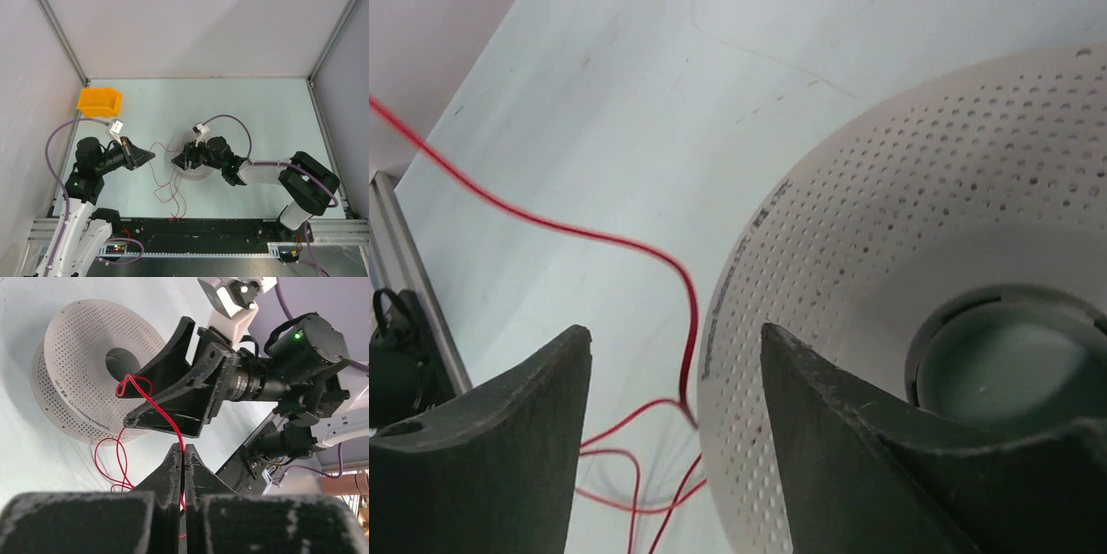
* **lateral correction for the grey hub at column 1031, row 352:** 97mm right
